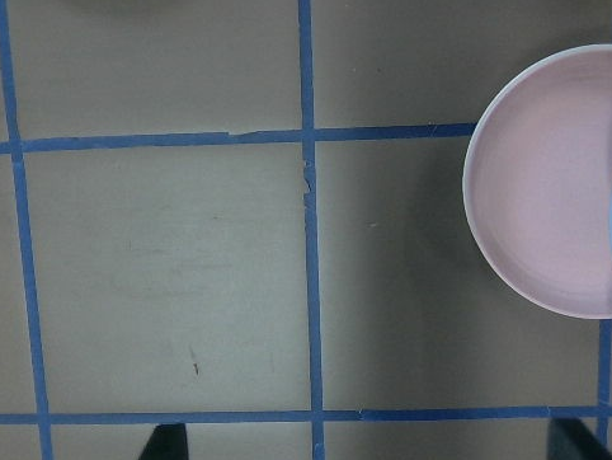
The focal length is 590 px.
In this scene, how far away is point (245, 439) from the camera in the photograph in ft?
1.698

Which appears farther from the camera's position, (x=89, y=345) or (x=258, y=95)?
(x=89, y=345)

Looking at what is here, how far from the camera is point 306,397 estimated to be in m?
0.508

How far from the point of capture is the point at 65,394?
20.65 inches

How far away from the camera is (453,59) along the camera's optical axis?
0.457 m

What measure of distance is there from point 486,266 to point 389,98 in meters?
0.158

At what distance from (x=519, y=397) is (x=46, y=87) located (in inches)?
18.49

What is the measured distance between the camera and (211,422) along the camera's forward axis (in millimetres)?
518

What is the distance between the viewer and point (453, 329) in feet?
1.611

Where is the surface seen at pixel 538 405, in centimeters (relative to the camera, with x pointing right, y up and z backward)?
(19.8, -14.9, -49.7)

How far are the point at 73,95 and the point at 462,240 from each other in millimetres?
339

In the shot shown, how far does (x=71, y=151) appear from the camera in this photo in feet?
1.605

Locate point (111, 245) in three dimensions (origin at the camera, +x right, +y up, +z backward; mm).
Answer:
(-164, -13, -500)

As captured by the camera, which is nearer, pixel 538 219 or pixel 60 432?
pixel 538 219

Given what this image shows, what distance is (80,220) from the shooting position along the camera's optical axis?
19.61 inches

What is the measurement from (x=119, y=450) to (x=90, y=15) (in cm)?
37.1

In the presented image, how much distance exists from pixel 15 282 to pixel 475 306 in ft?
1.282

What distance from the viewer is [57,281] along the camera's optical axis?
508 mm

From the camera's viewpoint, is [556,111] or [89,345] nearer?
[556,111]

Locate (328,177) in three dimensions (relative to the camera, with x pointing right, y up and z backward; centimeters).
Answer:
(1.8, 4.3, -47.8)

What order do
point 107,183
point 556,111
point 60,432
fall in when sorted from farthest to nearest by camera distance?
point 60,432
point 107,183
point 556,111

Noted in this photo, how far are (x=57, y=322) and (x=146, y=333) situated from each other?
0.257 feet

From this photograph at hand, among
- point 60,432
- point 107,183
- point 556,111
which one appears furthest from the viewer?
point 60,432
